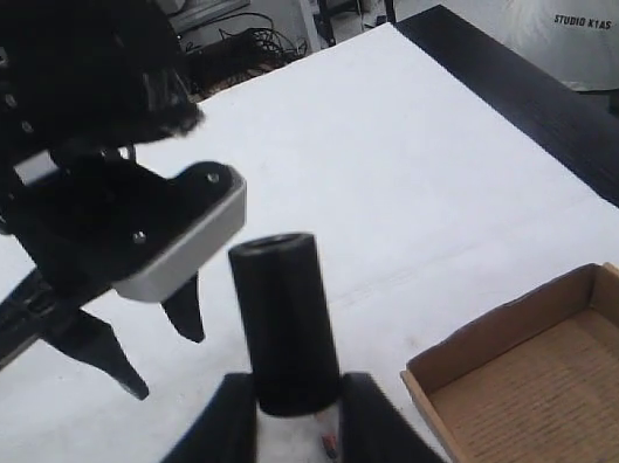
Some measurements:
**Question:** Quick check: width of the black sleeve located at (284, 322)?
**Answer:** 17 millimetres.

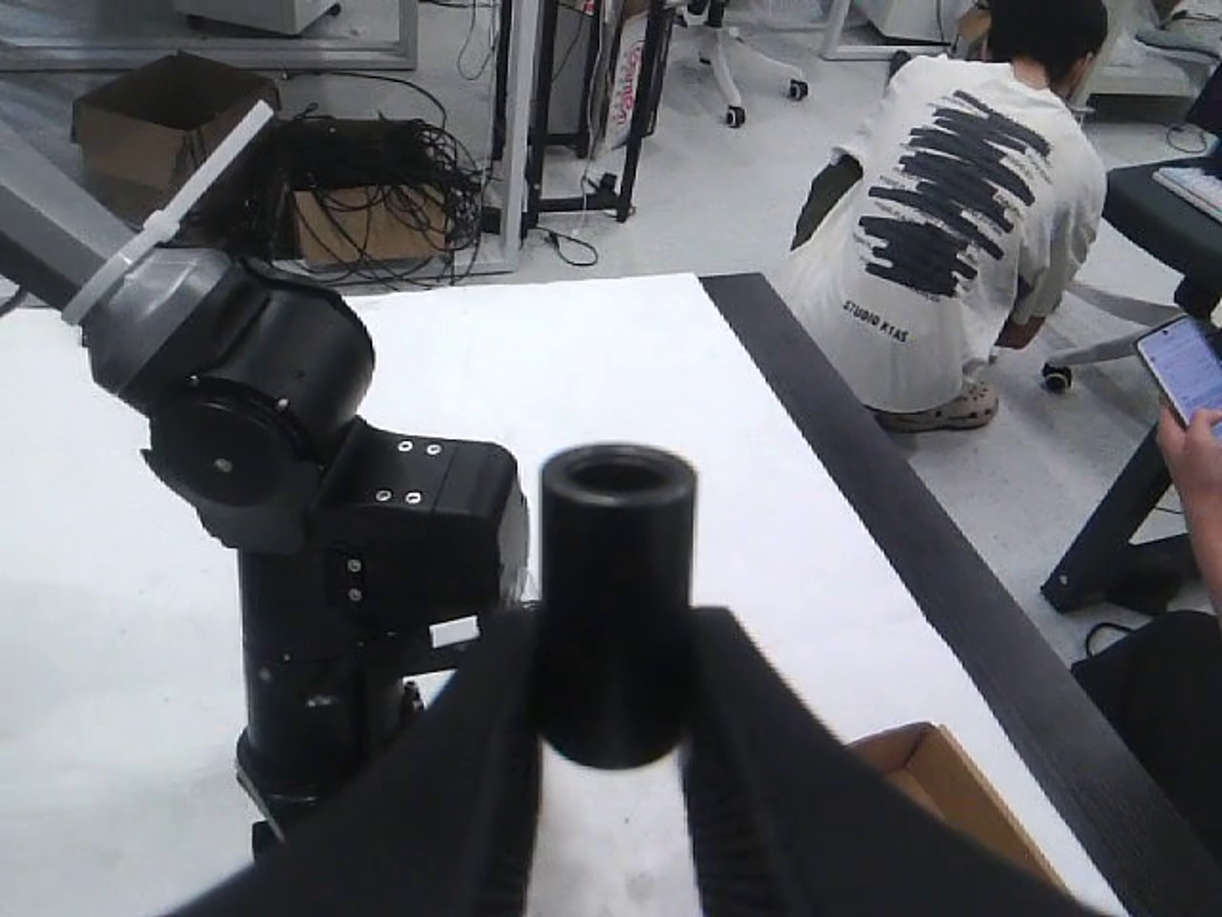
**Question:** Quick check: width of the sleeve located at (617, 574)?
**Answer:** 17 millimetres.

